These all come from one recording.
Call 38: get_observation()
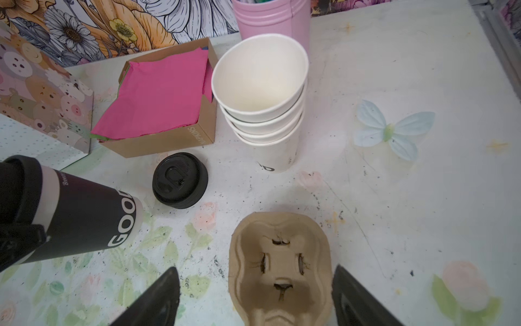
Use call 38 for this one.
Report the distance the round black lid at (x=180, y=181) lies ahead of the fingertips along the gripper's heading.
about 0.195 meters
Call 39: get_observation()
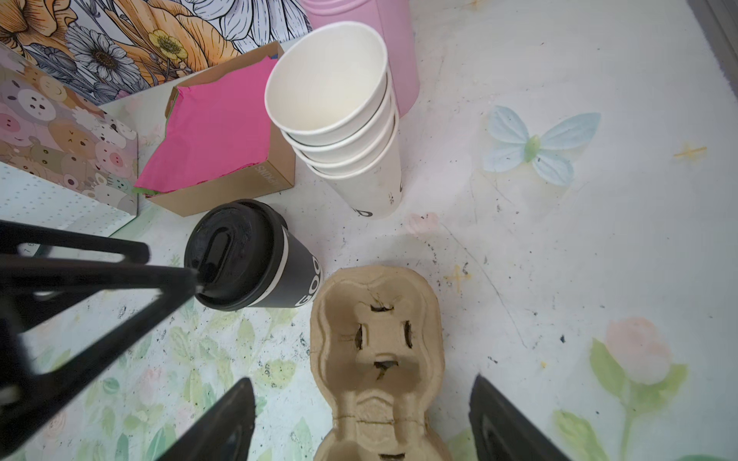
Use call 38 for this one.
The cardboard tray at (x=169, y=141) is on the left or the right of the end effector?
left
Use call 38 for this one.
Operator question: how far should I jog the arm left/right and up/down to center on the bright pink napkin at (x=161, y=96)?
0.197 meters to the left, then 0.048 meters up
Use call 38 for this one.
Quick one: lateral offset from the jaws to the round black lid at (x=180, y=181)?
0.126 meters to the left
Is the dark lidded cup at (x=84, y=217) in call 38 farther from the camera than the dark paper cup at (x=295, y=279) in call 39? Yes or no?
no
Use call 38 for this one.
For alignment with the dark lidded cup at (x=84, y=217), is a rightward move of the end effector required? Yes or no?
no
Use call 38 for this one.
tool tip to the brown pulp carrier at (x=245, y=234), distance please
about 0.121 meters
